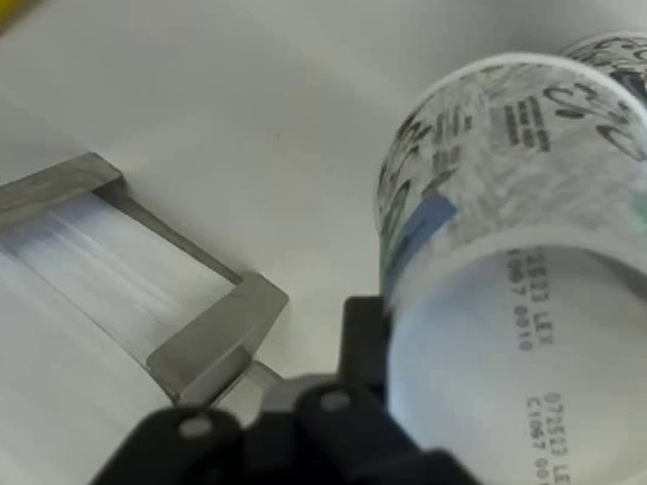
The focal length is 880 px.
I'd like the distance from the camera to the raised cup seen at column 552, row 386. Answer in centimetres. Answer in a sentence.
The z-distance from the camera to the raised cup seen at column 552, row 386 is 15.6 centimetres.
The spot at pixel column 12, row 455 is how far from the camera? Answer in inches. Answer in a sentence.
The spot at pixel column 12, row 455 sits 18.6 inches from the camera.
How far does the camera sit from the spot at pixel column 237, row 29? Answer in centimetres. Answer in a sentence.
The camera is separated from the spot at pixel column 237, row 29 by 44.1 centimetres.
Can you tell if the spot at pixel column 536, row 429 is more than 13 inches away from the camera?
No.
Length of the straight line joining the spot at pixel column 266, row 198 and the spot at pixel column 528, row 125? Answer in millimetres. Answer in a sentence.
Taking depth into account, the spot at pixel column 266, row 198 and the spot at pixel column 528, row 125 are 301 millimetres apart.
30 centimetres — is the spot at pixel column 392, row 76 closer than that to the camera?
No.
